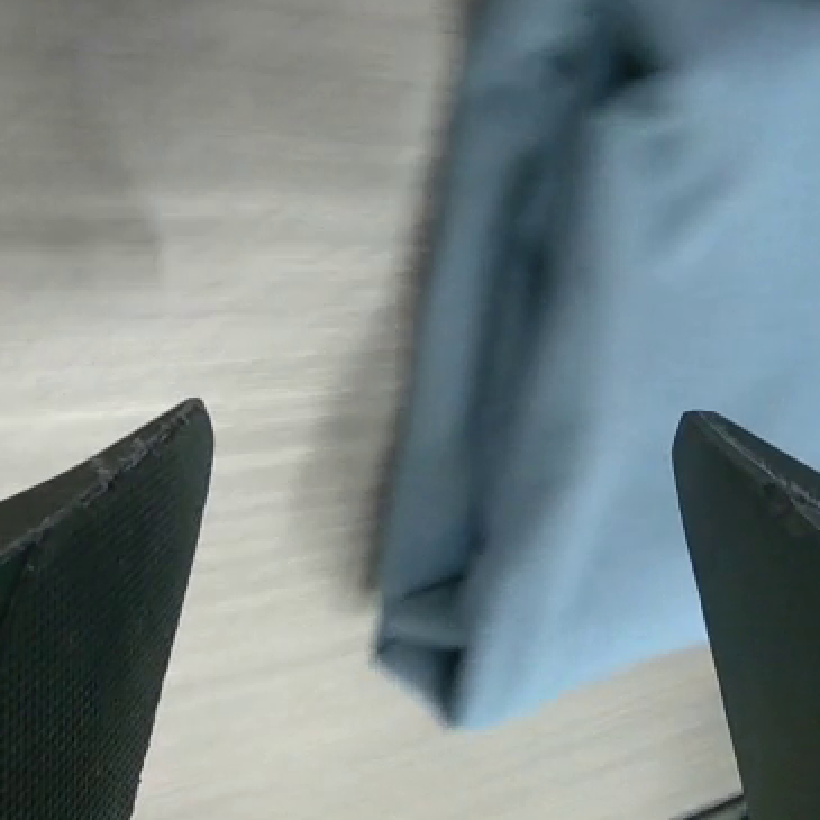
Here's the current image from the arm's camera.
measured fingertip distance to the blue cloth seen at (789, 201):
10.8 centimeters
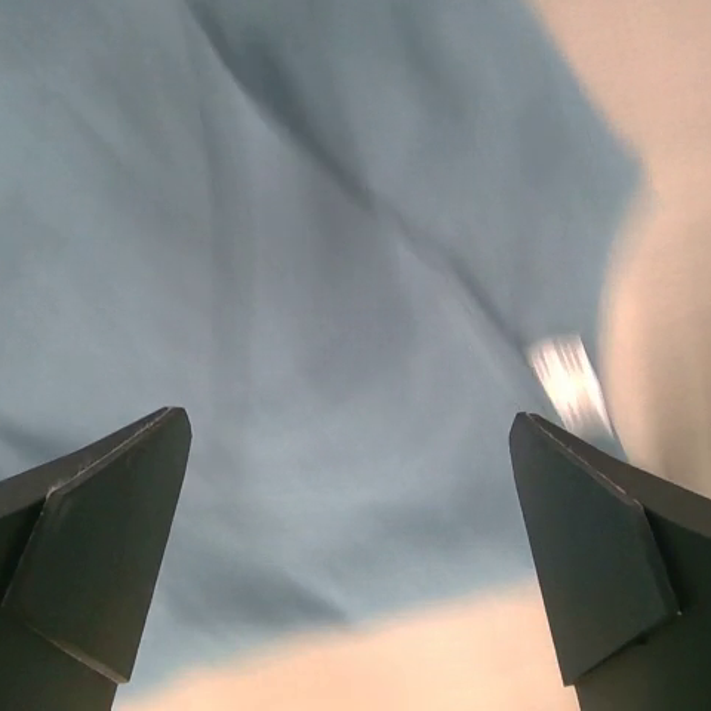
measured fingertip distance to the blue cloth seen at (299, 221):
9.2 centimeters
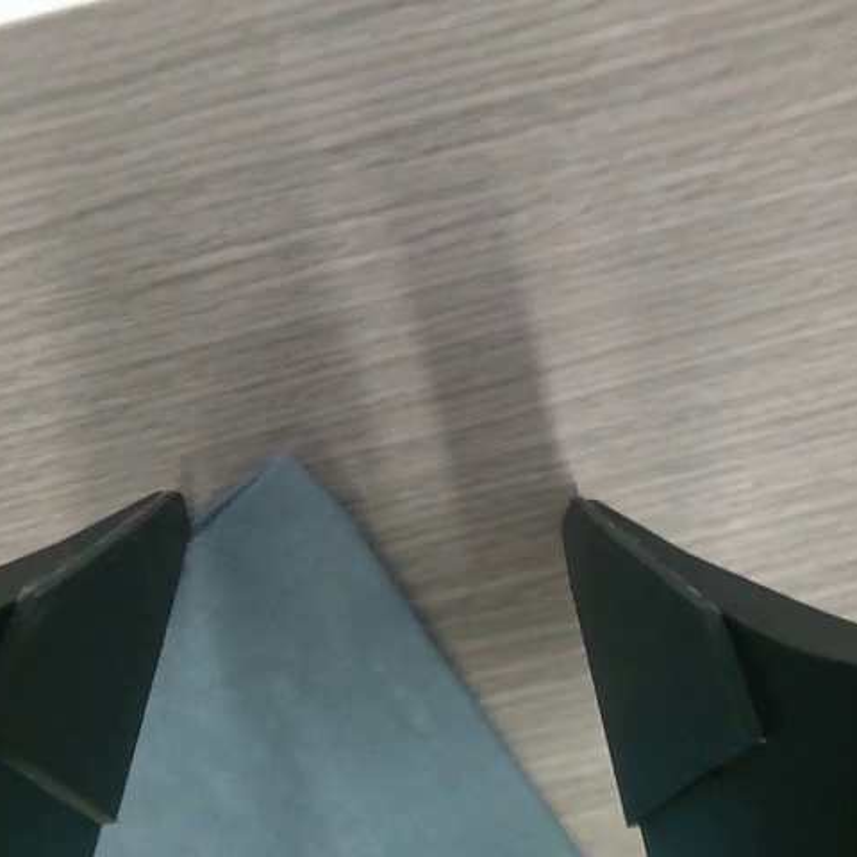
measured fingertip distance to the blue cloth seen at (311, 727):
5.3 centimeters
